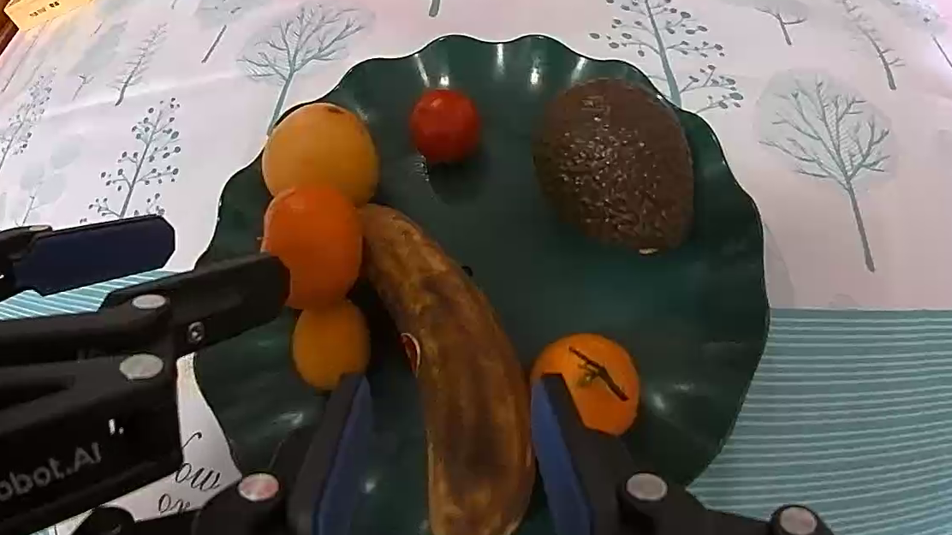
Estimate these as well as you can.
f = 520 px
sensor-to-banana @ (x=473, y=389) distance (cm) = 15.9
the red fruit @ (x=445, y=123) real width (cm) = 3.2
